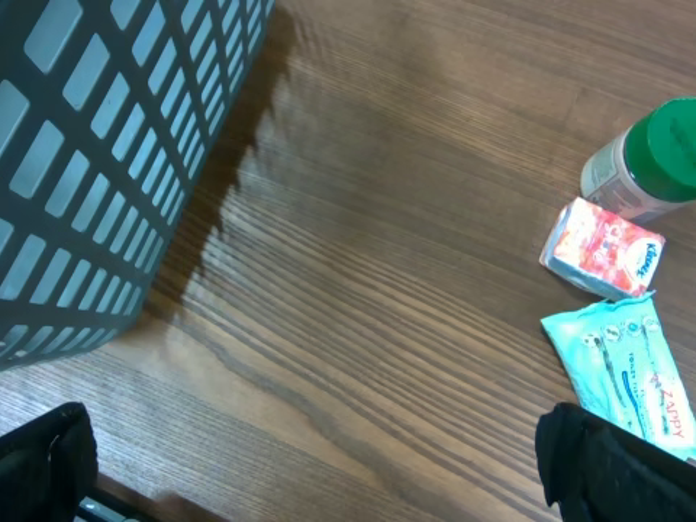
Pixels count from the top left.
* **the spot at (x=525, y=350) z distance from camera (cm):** 36
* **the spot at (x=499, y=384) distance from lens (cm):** 36
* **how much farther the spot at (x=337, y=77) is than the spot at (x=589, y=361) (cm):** 7
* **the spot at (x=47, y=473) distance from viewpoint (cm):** 8
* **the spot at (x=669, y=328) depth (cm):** 37
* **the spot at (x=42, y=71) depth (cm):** 14
